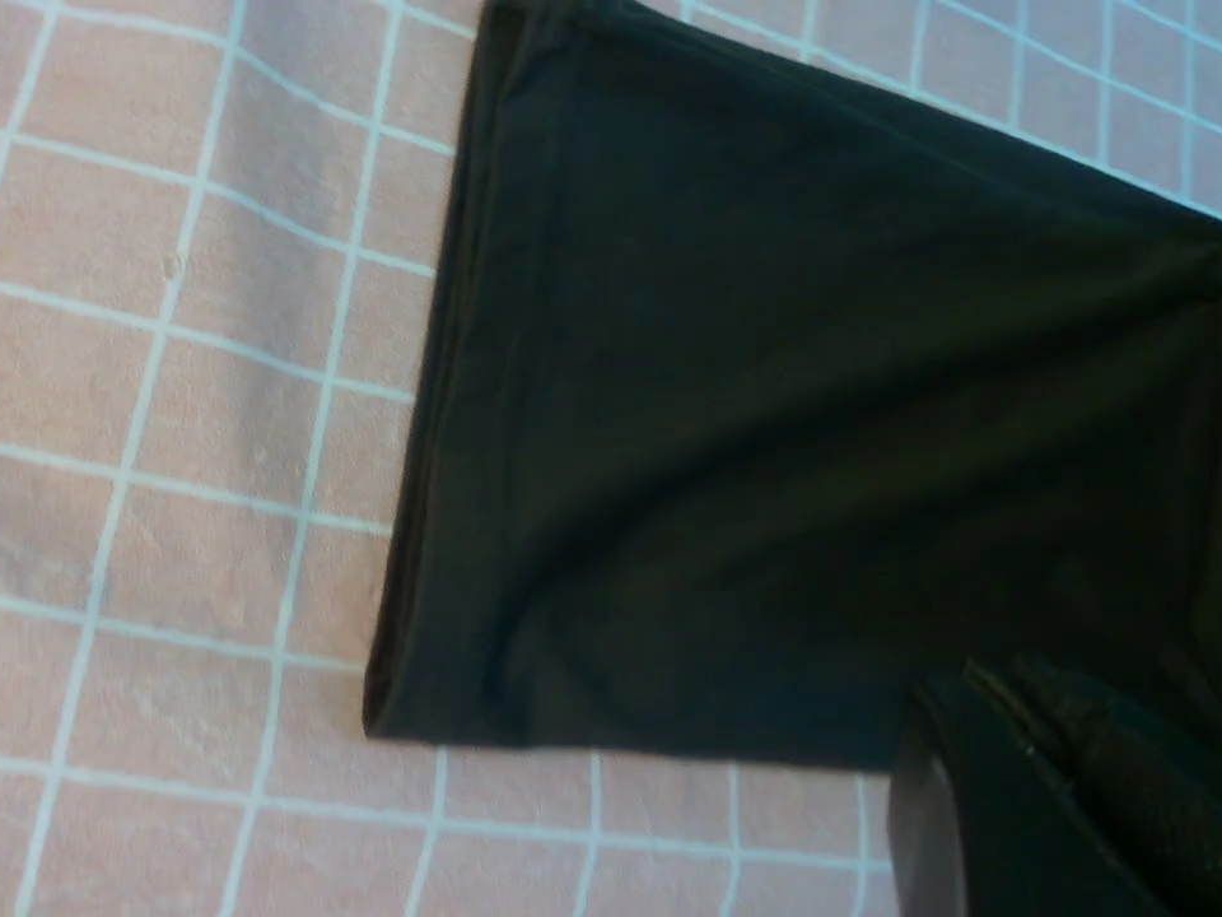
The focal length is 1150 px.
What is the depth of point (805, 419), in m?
0.373
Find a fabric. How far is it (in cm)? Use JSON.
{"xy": [884, 403], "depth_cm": 38.7}
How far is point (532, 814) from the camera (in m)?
0.324
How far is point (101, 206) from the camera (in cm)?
30.2
